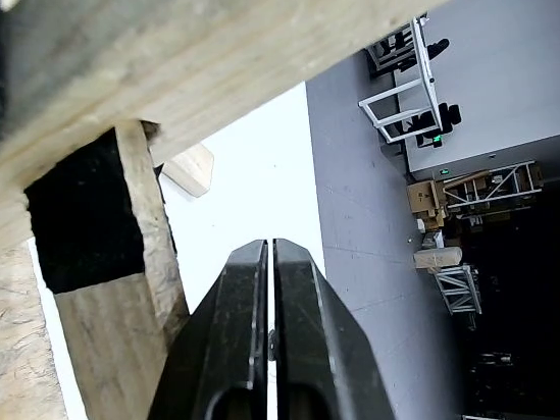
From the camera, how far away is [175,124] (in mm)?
78

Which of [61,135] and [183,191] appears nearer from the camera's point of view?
[61,135]

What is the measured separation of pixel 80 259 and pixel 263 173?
271 millimetres

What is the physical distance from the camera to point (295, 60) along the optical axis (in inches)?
2.84

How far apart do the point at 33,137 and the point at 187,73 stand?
0.109ft

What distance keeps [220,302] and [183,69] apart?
48 millimetres

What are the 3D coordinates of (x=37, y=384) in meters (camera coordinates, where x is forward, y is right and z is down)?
(0.135, -0.112, 0.080)

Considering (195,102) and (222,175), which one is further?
(222,175)

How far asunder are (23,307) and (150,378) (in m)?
0.112

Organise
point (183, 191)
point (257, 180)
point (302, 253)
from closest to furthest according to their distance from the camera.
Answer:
point (302, 253) < point (183, 191) < point (257, 180)

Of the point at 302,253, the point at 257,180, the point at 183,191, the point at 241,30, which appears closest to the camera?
the point at 241,30

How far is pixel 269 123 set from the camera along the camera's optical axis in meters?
0.364

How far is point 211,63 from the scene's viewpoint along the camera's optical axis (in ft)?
0.210

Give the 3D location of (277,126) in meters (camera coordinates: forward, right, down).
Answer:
(0.377, -0.003, -0.099)

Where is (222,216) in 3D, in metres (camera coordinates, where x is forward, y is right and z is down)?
(0.271, -0.050, 0.006)

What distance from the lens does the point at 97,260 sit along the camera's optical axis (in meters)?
0.070

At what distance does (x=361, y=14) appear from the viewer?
0.065 m

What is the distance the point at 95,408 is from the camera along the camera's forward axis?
77 millimetres

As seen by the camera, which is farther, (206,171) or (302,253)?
(206,171)

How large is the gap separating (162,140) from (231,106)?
2.0cm

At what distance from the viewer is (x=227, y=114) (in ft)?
0.272

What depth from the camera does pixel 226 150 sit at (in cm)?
29.5
